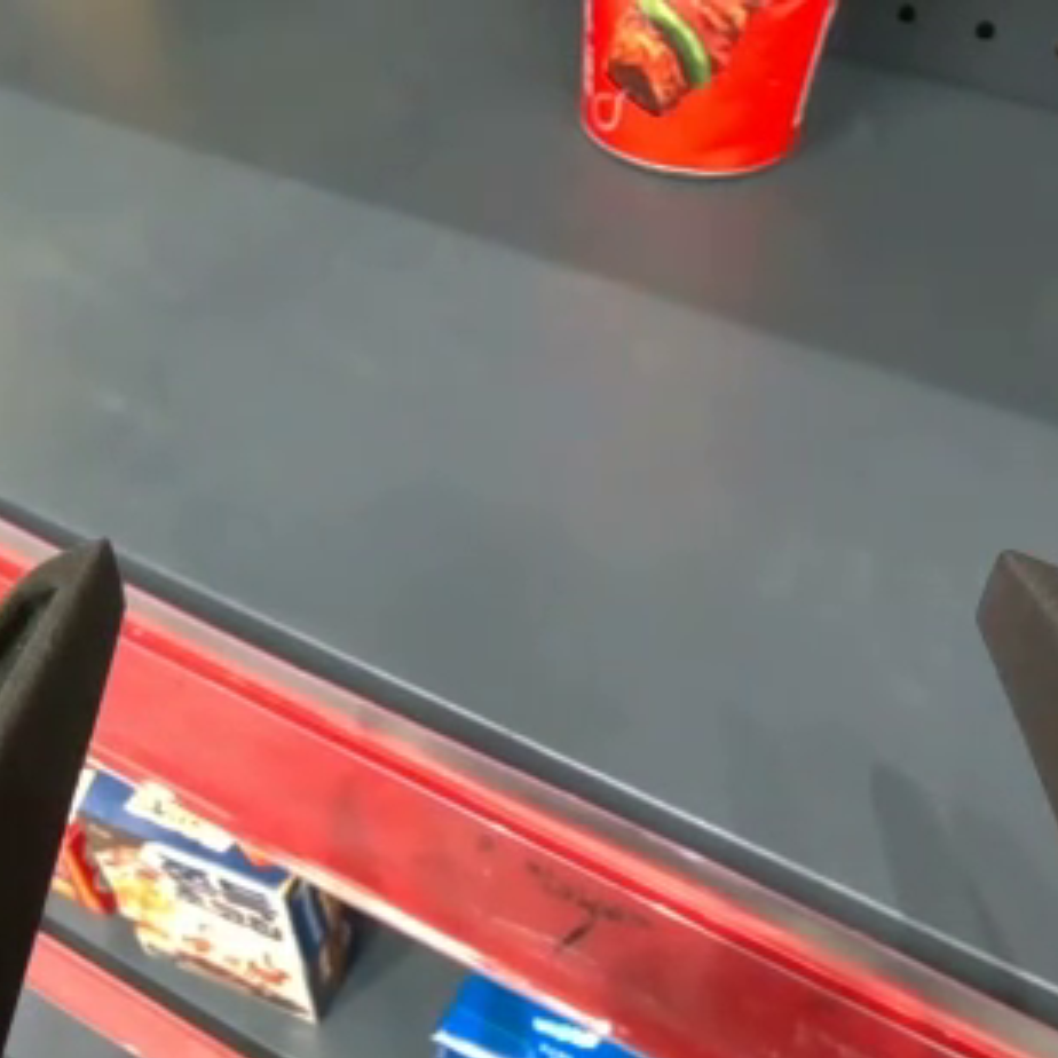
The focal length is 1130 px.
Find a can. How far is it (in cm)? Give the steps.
Pixel: (702, 66)
Edges: (585, 87), (808, 87)
Size in pixels = 808 - 585 = 223 px
Physical size ~ 6.4 cm
Distance from the camera = focal length * physical size / size in pixels = 1130 * 6.4 / 223 = 32.4 cm
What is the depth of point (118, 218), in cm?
30.4
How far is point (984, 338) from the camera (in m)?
0.290
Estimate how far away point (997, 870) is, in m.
0.203
